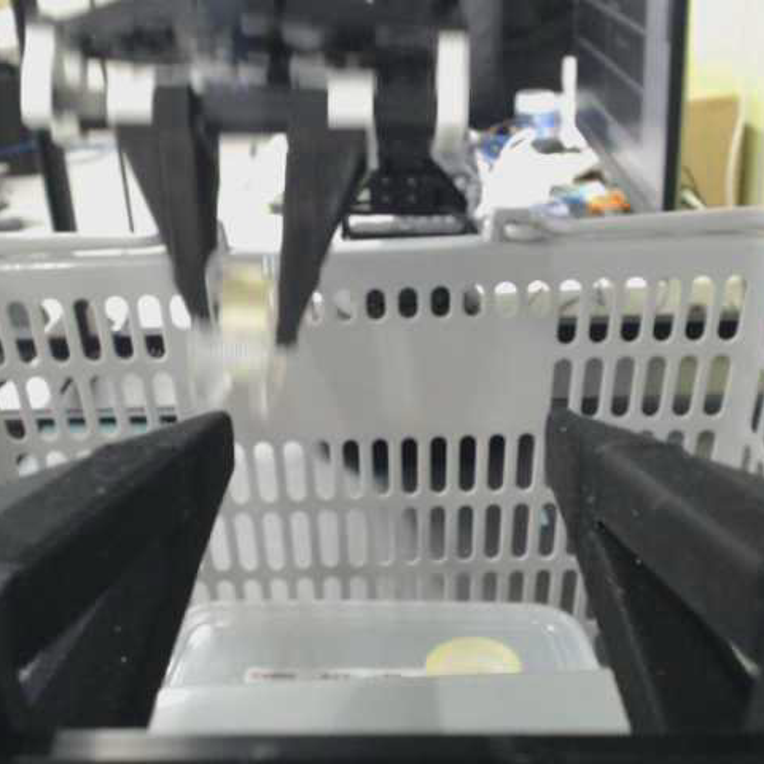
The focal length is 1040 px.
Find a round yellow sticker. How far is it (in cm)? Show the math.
Position in the image: (459, 656)
Endpoints: (426, 657), (516, 654)
Size in the image = sqrt((516 - 426)^2 + (657 - 654)^2) = 90 px
Real size: about 3.6 cm
Distance from the camera = focal length * real size / size in the image = 1040 * 3.6 / 90 = 41.6 cm
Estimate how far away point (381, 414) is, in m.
0.432
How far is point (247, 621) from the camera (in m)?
0.442
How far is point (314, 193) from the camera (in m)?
0.276
